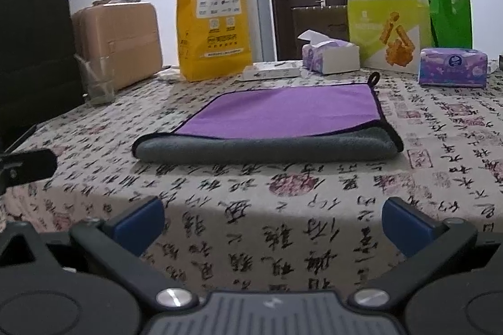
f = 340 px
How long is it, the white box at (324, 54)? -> 14.8 centimeters.
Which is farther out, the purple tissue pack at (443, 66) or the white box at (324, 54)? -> The white box.
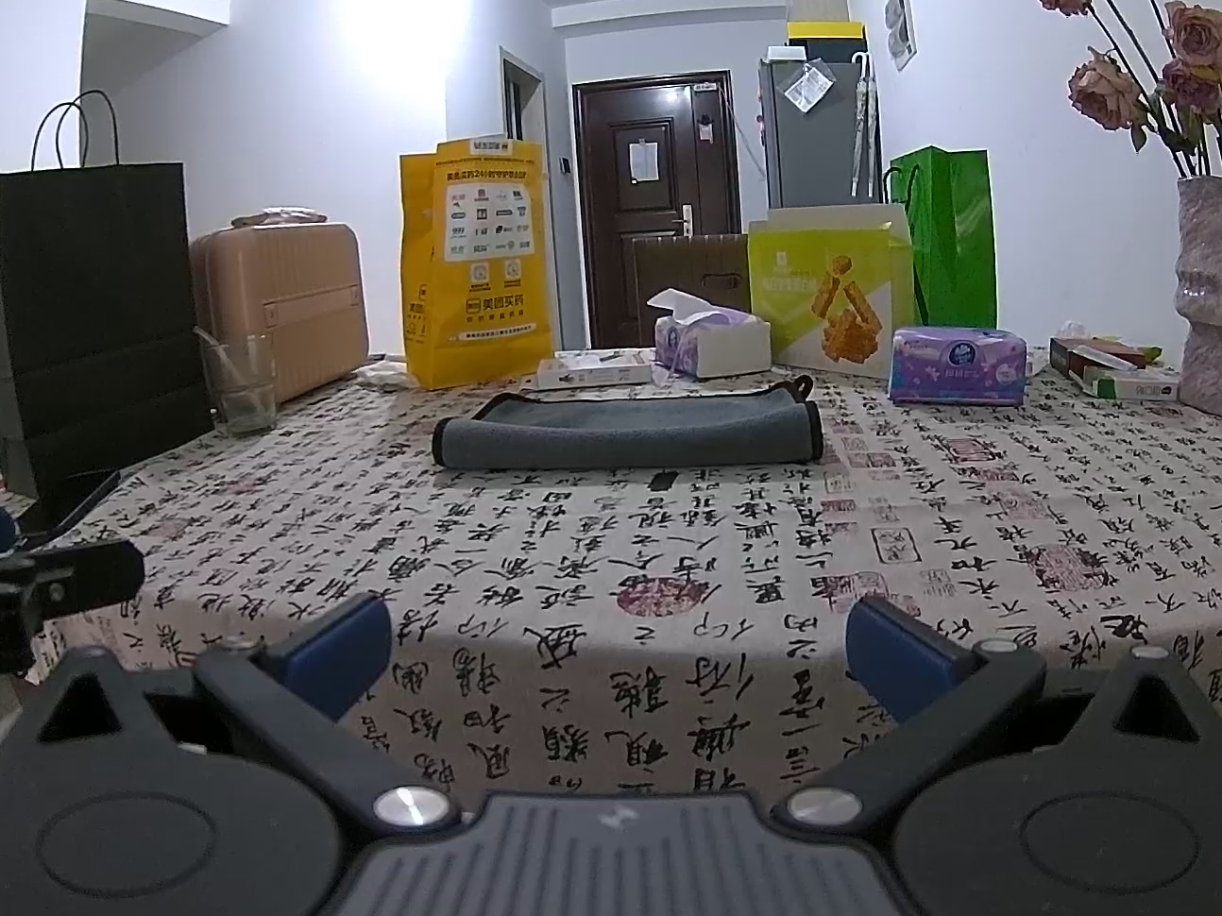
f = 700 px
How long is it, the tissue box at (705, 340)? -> 14.8 centimeters.
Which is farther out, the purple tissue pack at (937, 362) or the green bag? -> The green bag.
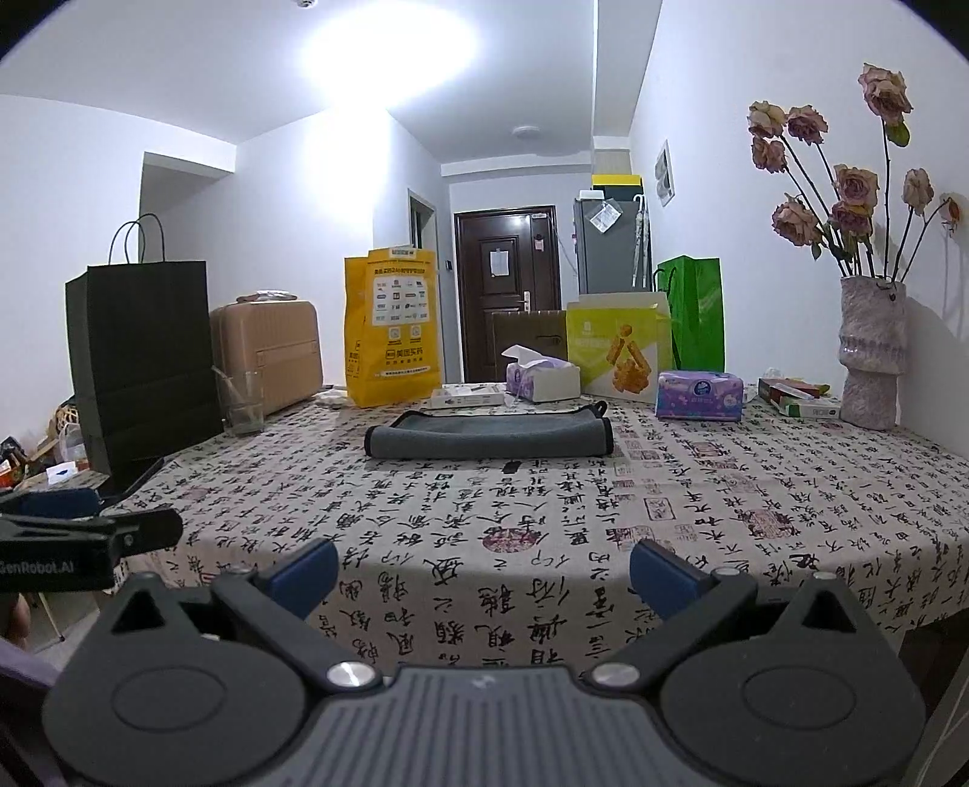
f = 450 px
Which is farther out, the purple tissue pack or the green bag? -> The green bag.
